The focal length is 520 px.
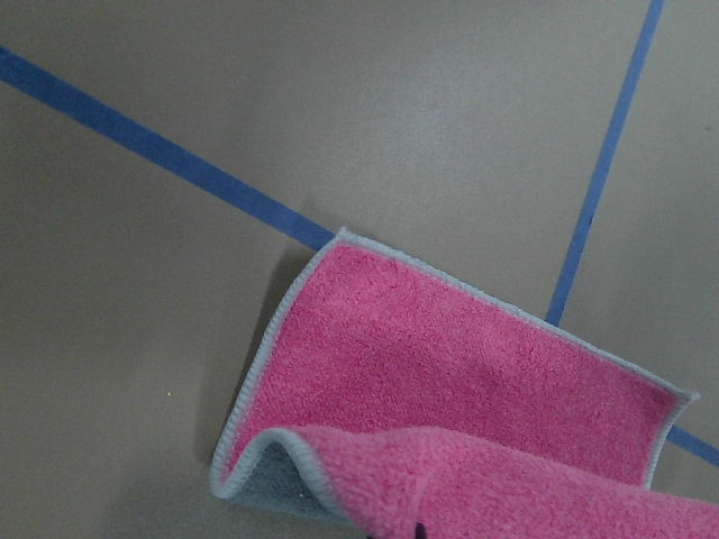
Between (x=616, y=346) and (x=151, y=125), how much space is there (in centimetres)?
26.2

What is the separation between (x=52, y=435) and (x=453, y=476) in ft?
0.455

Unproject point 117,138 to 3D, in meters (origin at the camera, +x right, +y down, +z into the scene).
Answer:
(-0.086, -0.047, 0.186)

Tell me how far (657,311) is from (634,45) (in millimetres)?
157

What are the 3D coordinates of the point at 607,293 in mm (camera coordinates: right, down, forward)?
(138, 12, 291)

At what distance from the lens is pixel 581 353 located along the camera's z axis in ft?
0.912

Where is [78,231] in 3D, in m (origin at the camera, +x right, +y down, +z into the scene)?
(-0.097, -0.014, 0.180)

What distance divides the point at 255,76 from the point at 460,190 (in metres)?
0.106

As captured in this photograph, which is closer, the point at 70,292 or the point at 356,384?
the point at 70,292

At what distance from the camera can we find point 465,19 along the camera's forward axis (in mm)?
251

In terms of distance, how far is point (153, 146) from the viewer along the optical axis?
19.1cm

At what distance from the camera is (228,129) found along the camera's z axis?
0.202 metres

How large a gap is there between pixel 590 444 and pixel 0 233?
0.286 m

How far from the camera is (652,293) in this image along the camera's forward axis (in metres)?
0.307

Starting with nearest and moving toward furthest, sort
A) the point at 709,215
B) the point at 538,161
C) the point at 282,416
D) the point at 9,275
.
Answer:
the point at 9,275, the point at 282,416, the point at 538,161, the point at 709,215

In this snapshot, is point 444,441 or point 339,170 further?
point 339,170

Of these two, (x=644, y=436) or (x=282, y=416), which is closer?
(x=282, y=416)

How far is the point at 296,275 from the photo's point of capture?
0.703ft

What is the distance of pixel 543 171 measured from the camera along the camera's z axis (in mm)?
271

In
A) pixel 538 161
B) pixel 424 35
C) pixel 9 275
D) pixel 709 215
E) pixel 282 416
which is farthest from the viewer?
pixel 709 215

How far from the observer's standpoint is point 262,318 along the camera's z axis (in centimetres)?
20.8

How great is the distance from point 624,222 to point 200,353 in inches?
9.47

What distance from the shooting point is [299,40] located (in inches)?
8.47
